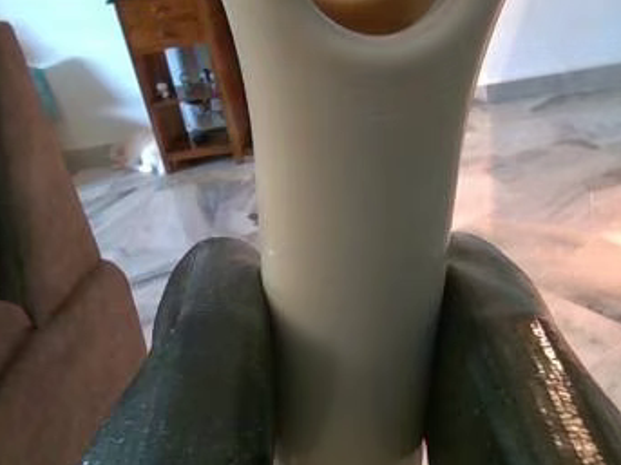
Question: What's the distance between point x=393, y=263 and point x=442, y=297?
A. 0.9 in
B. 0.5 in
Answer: B. 0.5 in

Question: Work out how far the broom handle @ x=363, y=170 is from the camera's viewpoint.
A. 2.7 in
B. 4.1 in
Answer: A. 2.7 in

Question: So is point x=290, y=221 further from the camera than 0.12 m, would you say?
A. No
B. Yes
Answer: A. No

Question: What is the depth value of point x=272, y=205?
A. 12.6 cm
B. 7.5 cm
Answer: B. 7.5 cm

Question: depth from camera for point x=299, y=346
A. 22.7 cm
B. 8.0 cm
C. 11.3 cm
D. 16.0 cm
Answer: B. 8.0 cm

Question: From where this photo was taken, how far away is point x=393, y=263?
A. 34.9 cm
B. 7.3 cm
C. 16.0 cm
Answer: B. 7.3 cm

